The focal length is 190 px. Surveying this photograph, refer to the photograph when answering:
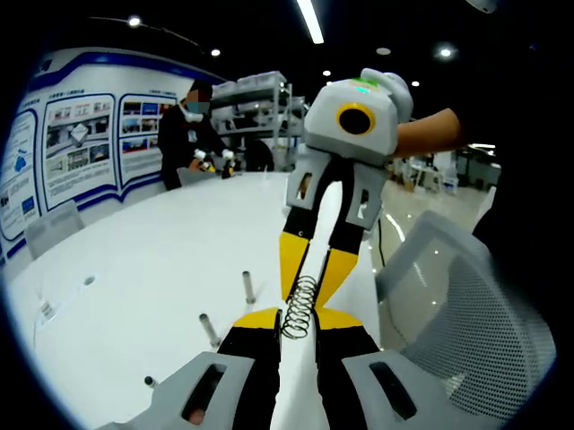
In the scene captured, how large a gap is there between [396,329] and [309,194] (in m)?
0.24

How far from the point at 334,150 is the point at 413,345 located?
0.862ft

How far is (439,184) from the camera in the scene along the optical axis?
415.1 cm

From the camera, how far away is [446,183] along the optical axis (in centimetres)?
434.6

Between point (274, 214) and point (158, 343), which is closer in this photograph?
point (158, 343)

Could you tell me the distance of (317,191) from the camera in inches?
5.91

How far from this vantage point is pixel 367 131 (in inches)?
4.64

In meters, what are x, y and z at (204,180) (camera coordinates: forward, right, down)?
(1.374, -0.705, -0.309)

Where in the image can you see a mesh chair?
(466,313)

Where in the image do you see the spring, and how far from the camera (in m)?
[300,307], 0.124 m

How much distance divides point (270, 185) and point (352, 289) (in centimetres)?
91.3

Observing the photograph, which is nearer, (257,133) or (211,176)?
(211,176)

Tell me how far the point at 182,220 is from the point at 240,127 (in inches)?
81.47

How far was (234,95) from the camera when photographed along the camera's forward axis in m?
2.12

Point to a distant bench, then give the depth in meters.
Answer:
[260,188], 1.042 meters

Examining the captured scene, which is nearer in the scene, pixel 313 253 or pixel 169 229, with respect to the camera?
pixel 313 253

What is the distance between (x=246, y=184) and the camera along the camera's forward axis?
44.99 inches

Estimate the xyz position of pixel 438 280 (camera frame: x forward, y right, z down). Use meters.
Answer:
(0.201, 0.206, 0.087)

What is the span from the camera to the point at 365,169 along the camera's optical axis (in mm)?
151

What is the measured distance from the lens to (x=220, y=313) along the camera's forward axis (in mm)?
250
